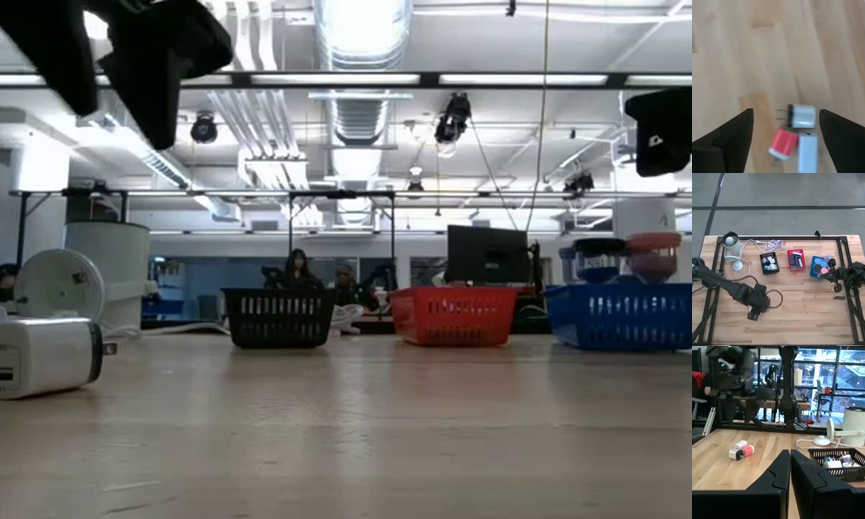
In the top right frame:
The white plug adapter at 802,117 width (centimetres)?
about 4.2 cm

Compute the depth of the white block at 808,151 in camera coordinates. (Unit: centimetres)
about 21.5 cm

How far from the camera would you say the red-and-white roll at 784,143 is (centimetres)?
about 22.4 cm

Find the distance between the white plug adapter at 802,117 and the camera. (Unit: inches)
about 8.9 in

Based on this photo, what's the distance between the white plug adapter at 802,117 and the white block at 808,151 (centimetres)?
about 4.8 cm

